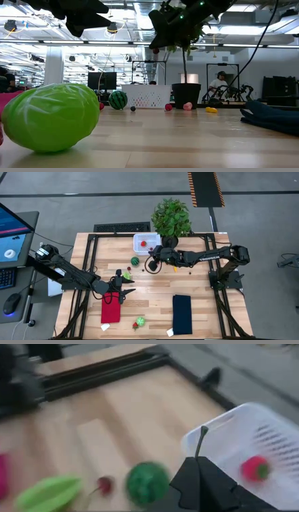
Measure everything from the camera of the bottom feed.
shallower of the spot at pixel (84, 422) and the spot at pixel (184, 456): The spot at pixel (184, 456)
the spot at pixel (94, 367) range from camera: 549 millimeters
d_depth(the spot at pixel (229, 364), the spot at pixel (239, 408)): 1809 millimeters
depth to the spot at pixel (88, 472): 357 millimeters
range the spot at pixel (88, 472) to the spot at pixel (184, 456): 155 millimeters
